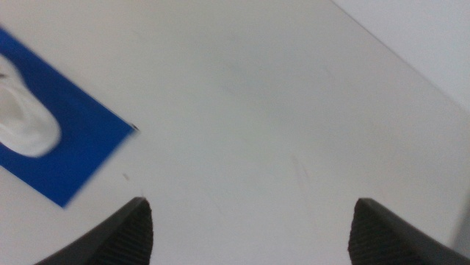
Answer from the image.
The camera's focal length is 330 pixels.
(1) How far are you from the white shoe? Measure from the fingertips. [centimeters] Number only.
Solution: 28.0
